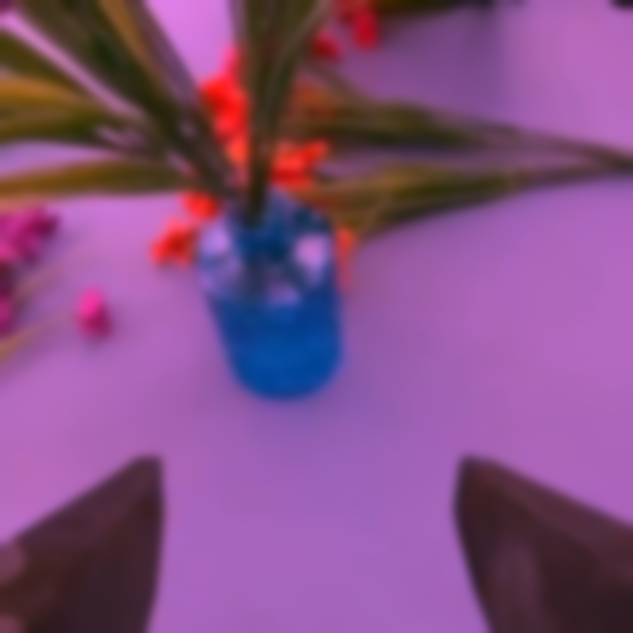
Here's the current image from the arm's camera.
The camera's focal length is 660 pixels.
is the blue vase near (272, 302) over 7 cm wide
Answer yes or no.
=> No.
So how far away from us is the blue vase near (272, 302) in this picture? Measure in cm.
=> The camera is separated from the blue vase near (272, 302) by 28 cm.
